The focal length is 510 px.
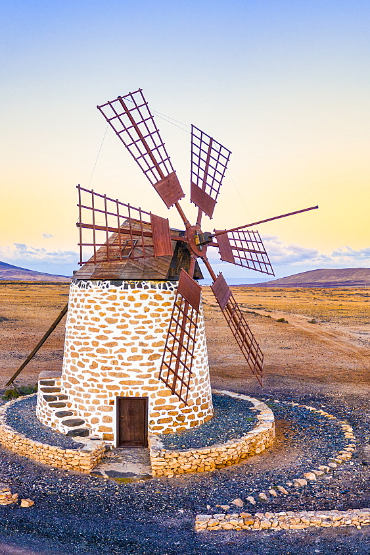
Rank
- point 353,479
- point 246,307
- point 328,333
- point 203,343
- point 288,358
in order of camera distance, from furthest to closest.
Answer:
1. point 246,307
2. point 328,333
3. point 288,358
4. point 203,343
5. point 353,479

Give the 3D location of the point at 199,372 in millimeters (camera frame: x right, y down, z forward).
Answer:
(389, 2546, 13732)

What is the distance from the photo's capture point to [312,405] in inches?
719

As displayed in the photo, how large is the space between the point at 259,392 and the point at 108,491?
1033 cm

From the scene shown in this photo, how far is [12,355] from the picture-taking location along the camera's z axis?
2693cm

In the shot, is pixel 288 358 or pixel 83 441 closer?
pixel 83 441

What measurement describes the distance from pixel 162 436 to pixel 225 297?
13.3 ft

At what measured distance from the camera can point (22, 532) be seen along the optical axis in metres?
9.25

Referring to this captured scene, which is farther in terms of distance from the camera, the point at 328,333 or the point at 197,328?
the point at 328,333

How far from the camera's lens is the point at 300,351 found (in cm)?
3041

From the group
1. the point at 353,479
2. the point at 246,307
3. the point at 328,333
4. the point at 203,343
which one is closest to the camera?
the point at 353,479

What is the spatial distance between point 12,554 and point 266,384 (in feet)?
47.6

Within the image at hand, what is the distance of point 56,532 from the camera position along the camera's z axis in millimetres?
9297

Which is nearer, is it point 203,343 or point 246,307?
point 203,343

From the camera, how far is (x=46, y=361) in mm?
25711

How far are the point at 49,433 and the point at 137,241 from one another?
17.8 ft

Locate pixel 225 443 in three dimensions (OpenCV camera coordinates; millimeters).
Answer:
(989, 4018, 12429)

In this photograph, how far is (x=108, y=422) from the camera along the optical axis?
1283 centimetres

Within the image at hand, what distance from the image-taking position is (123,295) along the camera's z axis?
12.8 meters

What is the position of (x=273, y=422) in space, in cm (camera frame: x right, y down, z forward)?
(243, 395, 1399)

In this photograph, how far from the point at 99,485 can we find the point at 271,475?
12.8 ft

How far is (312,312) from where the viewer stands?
176ft

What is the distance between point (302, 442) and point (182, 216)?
273 inches
